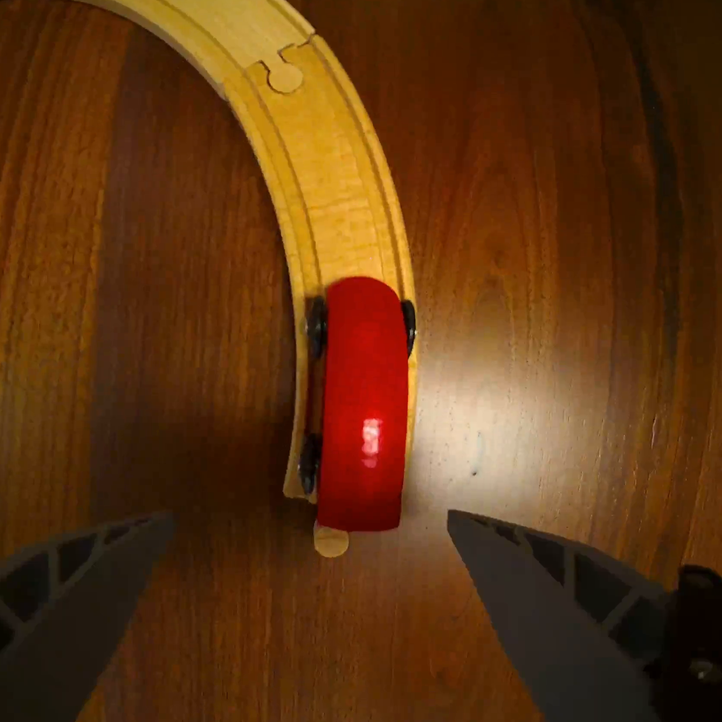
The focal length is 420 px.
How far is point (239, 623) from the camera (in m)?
0.154
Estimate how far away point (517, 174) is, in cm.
14.4
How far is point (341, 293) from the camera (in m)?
0.124
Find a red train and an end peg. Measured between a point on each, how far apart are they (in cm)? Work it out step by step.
Red train: pixel (362, 400), depth ~ 11.5 cm
End peg: pixel (330, 542), depth ~ 14.7 cm
Gap across the image ~ 5.0 cm
Depth gap = 14.7 - 11.5 = 3.2 cm
Total distance = sqrt(gap across the image**2 + depth gap**2) = sqrt(5.0**2 + 3.2**2) = 5.9 cm
